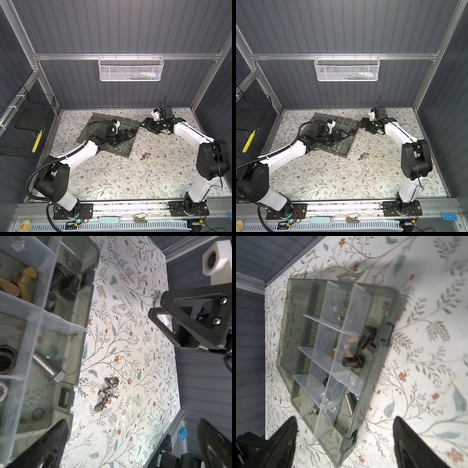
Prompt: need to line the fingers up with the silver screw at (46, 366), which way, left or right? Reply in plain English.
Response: Relative to the end effector, the silver screw at (46, 366) falls on the left.

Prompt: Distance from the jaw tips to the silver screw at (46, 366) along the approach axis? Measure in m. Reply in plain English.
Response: The gripper's remaining advance to be level with the silver screw at (46, 366) is 0.097 meters.

